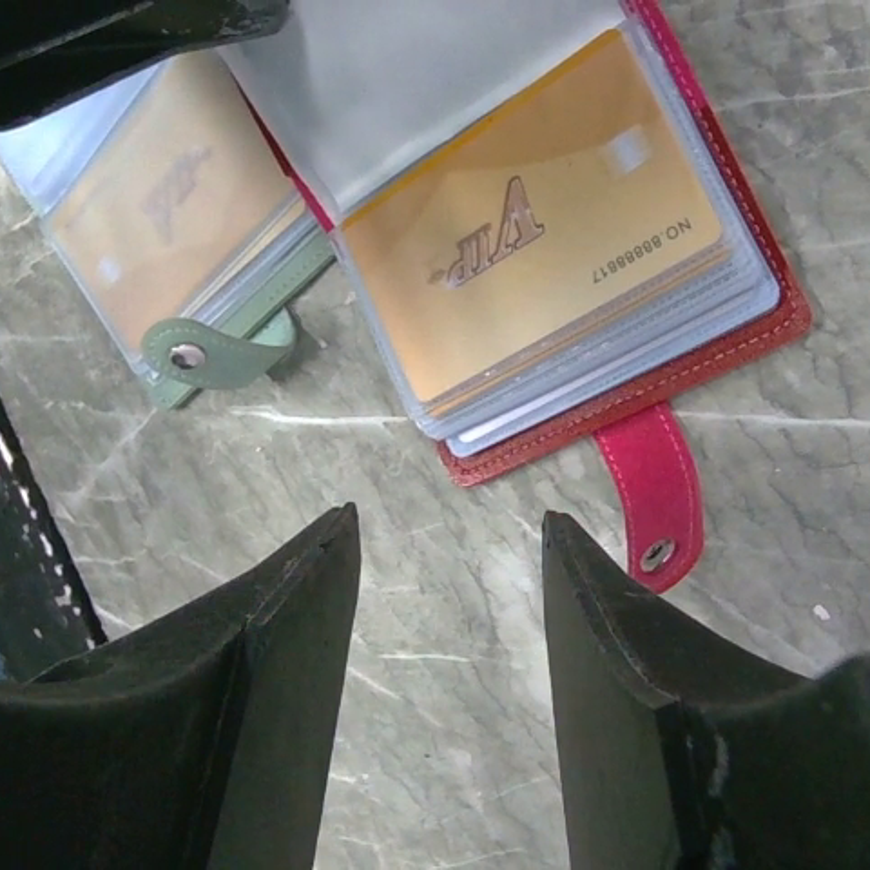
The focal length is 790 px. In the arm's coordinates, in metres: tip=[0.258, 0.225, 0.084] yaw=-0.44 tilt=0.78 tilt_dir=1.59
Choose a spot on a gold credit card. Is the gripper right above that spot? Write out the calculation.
Gold credit card: pixel (522, 234)
Going straight down, the gripper lands at: (565, 453)
Gap right in the picture ≈ -0.005 m
Gap up in the picture ≈ 0.057 m
Picture right, in the arm's axes = (cos(yaw), sin(yaw)) = (cos(-0.44), sin(-0.44)) = (0.905, -0.426)
Picture up, in the arm's axes = (-sin(yaw), cos(yaw)) = (0.426, 0.905)
Move = gap right × picture right + gap up × picture up = -0.005 × (0.905, -0.426) + 0.057 × (0.426, 0.905) = (0.020, 0.054) m
Target = tip + move = (0.258, 0.225) + (0.020, 0.054) = (0.278, 0.279) m
Length of the move = √(0.020² + 0.054²) = 0.058 m
Lined up (within 0.02 m)? 0.058 ≥ 0.02, so no
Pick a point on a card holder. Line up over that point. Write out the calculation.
Card holder: pixel (160, 191)
Going straight down, the gripper lands at: (565, 453)
Gap right in the picture ≈ -0.128 m
Gap up in the picture ≈ 0.074 m
Picture right, in the arm's axes = (cos(yaw), sin(yaw)) = (cos(-0.44), sin(-0.44)) = (0.905, -0.426)
Picture up, in the arm's axes = (-sin(yaw), cos(yaw)) = (0.426, 0.905)
Move = gap right × picture right + gap up × picture up = -0.128 × (0.905, -0.426) + 0.074 × (0.426, 0.905) = (-0.084, 0.121) m
Target = tip + move = (0.258, 0.225) + (-0.084, 0.121) = (0.174, 0.346) m
Length of the move = √((-0.084)² + 0.121²) = 0.147 m
Lined up to begin with (within 0.02 m)? 0.147 ≥ 0.02, so no
